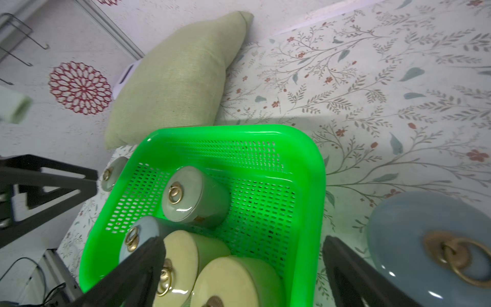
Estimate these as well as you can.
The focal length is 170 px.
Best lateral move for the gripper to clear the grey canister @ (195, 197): right.
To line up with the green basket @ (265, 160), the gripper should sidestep right.
